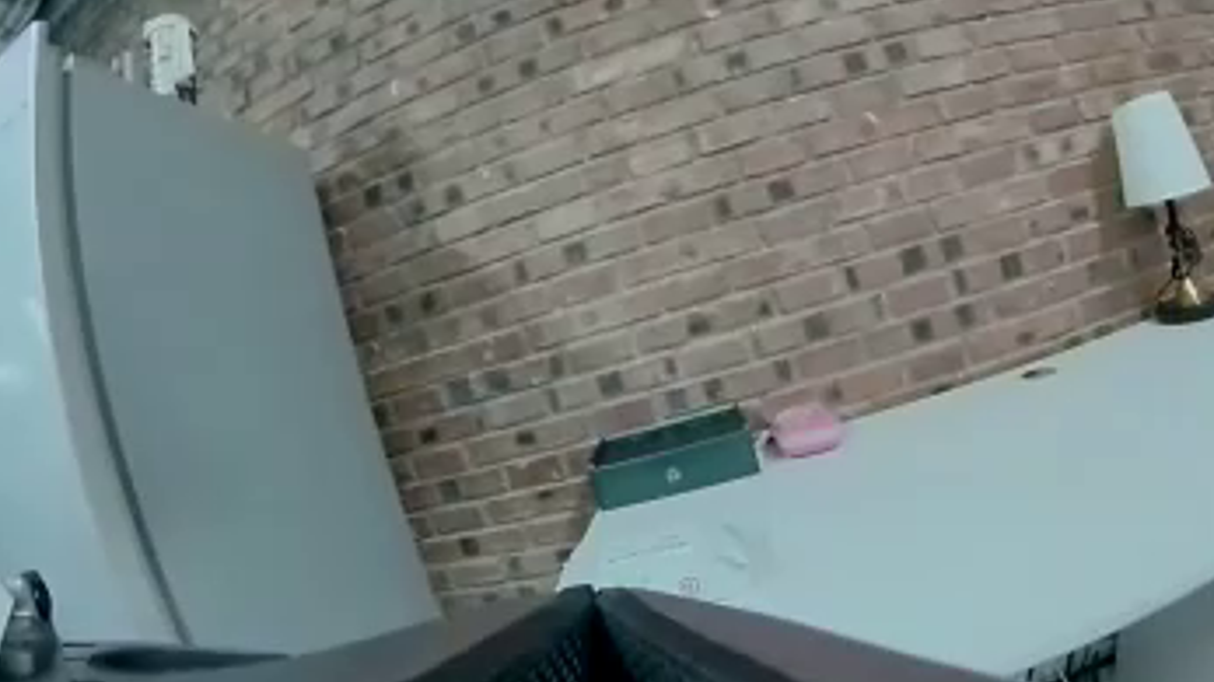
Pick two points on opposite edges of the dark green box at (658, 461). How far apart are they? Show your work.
Physical size ~ 24.8 cm
Edge pixels: (594, 479), (749, 438)
Size in the image = sqrt((749 - 594)**2 + (479 - 438)**2) = 160 px
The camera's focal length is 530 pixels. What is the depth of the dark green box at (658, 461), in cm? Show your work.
Depth = focal length * physical size / size in the image = 530 * 24.8 / 160 = 82.2 cm
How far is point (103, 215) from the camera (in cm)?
49.5
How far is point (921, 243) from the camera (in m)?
0.852
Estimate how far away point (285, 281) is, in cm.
81.3
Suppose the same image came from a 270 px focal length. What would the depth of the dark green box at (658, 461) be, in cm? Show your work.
Depth = focal length * physical size / size in the image = 270 * 24.8 / 160 = 41.9 cm
